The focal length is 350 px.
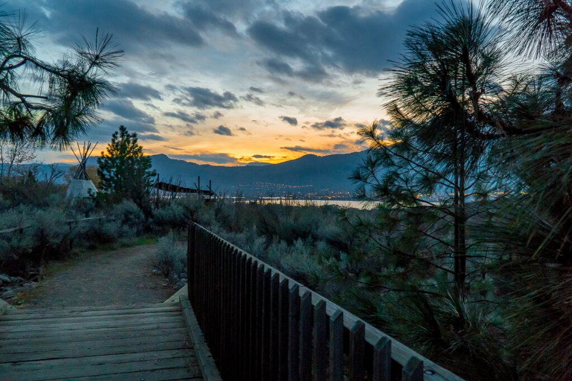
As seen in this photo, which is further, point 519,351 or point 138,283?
point 138,283

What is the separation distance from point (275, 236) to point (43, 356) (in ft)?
22.8

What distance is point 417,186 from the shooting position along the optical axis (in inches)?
138

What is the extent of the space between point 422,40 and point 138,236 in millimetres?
12726

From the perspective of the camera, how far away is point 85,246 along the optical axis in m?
10.5

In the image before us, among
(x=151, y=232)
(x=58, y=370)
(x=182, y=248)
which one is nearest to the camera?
(x=58, y=370)

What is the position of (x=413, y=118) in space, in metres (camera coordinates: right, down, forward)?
(1.10, -0.62, 2.99)

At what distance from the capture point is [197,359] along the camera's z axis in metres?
3.40

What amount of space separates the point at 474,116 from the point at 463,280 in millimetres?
1459

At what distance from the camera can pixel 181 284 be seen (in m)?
7.26

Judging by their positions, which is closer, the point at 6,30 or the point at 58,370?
the point at 58,370

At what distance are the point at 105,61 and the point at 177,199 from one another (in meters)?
9.59

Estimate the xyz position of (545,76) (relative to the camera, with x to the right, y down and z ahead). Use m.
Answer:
(1.79, -0.78, 2.38)

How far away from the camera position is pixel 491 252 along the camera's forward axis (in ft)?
6.13

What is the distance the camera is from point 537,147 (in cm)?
113

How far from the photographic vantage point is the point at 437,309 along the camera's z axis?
2.50m

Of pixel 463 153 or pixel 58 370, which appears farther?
pixel 58 370

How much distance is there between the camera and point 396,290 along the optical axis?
3.56 meters

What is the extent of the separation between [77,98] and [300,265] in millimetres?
5660

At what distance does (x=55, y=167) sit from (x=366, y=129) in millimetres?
27020

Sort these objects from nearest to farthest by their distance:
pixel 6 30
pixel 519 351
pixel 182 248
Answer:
1. pixel 519 351
2. pixel 6 30
3. pixel 182 248

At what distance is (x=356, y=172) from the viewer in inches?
164

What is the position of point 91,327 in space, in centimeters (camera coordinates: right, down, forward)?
(-233, 164, 415)
